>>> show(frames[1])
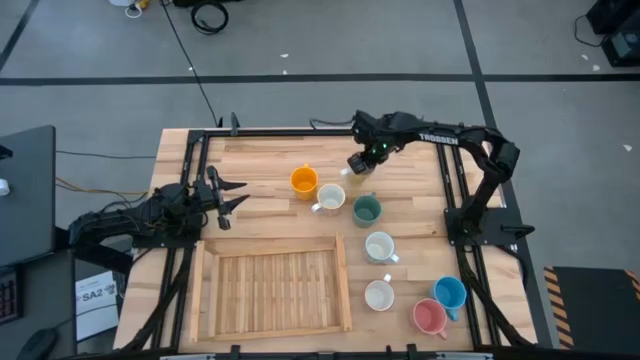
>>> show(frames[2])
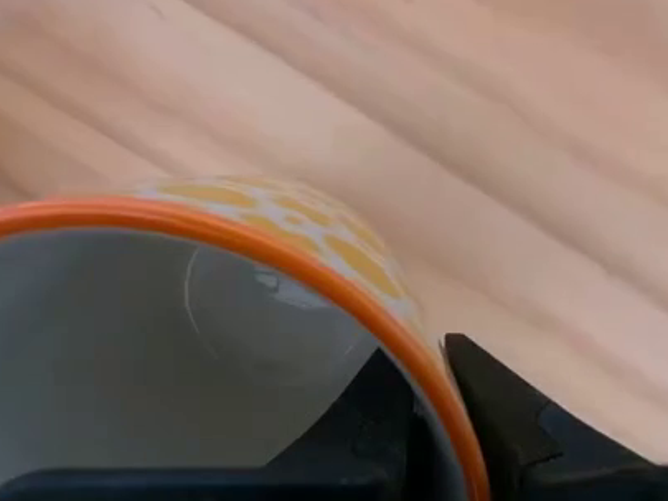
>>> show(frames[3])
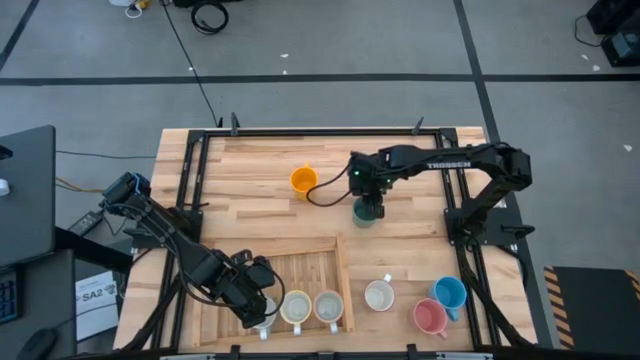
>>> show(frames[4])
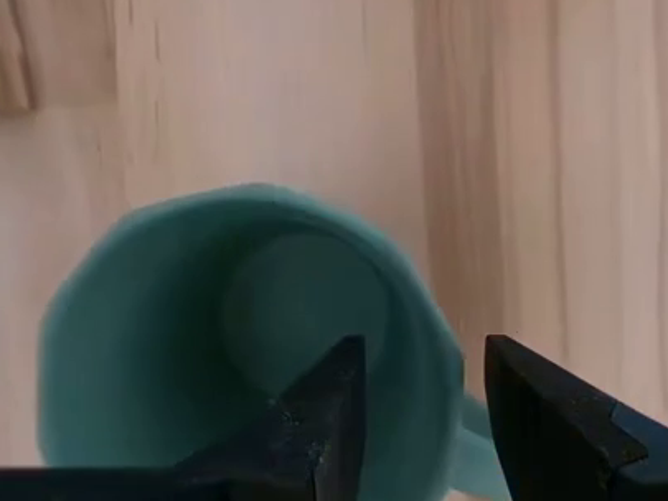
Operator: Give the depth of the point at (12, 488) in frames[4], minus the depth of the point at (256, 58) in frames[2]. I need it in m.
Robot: -0.161
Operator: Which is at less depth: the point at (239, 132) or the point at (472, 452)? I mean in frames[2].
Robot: point at (472, 452)
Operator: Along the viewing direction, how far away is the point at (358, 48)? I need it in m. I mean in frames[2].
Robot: 0.189
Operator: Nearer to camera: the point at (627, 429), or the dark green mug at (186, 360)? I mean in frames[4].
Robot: point at (627, 429)
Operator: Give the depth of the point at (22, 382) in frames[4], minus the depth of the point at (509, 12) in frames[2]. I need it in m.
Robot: 0.037
